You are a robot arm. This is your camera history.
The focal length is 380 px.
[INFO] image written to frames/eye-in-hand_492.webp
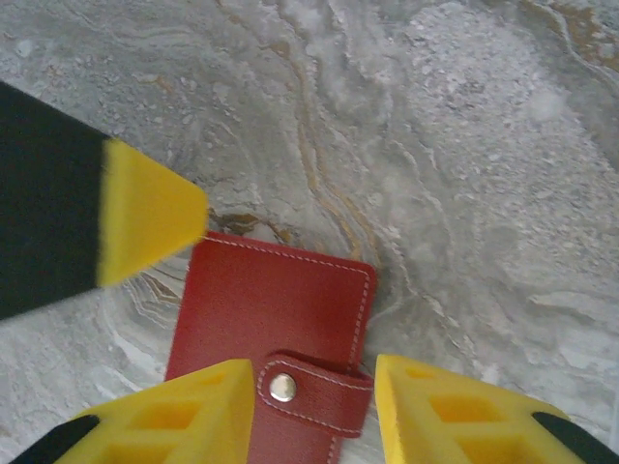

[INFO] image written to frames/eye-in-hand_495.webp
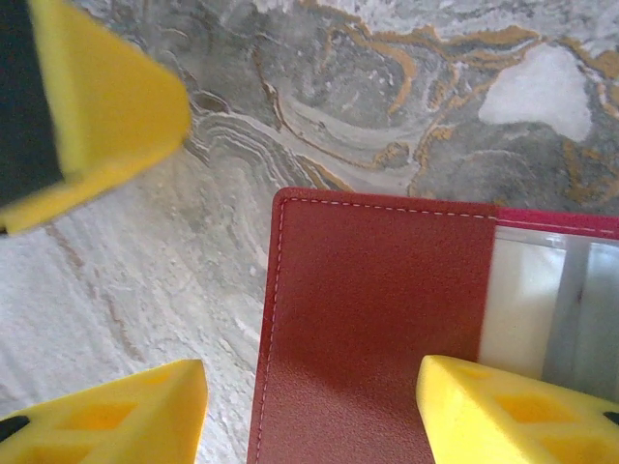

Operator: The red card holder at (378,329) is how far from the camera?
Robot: Around 9.9 centimeters.
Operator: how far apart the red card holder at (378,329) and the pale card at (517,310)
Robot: Around 3.3 centimeters.
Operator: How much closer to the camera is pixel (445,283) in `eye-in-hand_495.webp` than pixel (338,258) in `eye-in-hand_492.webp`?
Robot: 5.5 centimeters.
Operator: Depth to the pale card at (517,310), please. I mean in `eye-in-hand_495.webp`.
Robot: Around 8.4 centimeters.
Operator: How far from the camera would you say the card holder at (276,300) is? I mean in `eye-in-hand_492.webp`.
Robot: Around 14.8 centimeters.
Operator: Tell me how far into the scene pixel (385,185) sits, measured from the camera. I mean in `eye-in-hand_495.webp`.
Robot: Around 9.8 centimeters.
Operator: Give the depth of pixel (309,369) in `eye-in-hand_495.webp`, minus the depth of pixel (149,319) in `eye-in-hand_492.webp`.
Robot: -6.6 centimeters.
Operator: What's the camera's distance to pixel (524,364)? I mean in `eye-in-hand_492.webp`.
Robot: Around 13.8 centimeters.
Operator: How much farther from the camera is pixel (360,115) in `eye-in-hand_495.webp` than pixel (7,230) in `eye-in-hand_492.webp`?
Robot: 2.1 centimeters.
